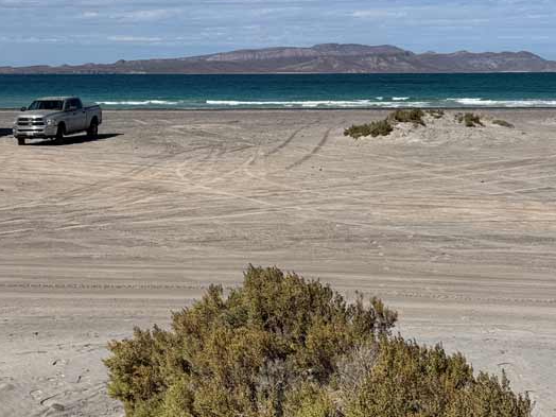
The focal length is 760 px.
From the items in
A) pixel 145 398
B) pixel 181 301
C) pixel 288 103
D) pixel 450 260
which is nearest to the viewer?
pixel 145 398

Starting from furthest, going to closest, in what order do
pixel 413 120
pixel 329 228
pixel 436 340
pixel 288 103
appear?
pixel 288 103 > pixel 413 120 > pixel 329 228 > pixel 436 340

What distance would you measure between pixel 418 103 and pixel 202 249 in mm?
57073

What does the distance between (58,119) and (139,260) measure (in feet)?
60.6

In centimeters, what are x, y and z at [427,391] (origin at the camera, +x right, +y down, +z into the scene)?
(102, 124, 547)

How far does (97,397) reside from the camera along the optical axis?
827 centimetres

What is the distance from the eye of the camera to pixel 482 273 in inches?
529

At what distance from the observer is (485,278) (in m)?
13.1

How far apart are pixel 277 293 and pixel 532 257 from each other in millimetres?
8268

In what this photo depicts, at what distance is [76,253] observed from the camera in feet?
47.8

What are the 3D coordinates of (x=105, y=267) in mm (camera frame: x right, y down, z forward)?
(-3086, 1035, 13571)

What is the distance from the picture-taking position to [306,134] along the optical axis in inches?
1469

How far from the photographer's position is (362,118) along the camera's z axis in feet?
156

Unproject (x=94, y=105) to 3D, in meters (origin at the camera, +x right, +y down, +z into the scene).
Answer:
(-8.55, -4.80, 34.56)

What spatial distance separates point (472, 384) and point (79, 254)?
10268mm

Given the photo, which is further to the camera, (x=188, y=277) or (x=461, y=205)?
(x=461, y=205)

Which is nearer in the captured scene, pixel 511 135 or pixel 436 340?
pixel 436 340

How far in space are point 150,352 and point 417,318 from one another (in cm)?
458

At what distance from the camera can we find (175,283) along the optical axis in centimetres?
1259

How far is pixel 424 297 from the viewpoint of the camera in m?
12.0

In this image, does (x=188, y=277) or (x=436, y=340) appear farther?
(x=188, y=277)

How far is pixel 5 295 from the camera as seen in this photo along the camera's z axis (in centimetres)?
1206

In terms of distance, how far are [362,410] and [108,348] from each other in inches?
166
